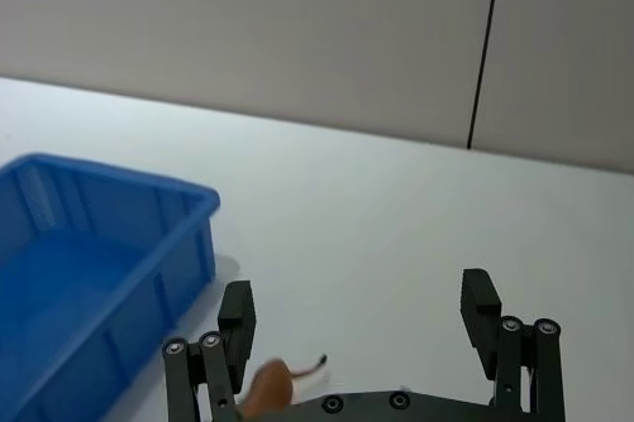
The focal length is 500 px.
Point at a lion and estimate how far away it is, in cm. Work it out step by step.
Pixel: (272, 391)
Endpoints: (263, 365), (293, 394)
Span in pixels = sqrt((293 - 263)**2 + (394 - 365)**2) = 42 px
Real span ~ 2.2 cm
Distance = focal length * real span / span in pixels = 500 * 2.2 / 42 = 26.2 cm
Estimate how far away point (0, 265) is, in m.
0.376
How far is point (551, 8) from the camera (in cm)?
47.3
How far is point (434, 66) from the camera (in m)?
0.534
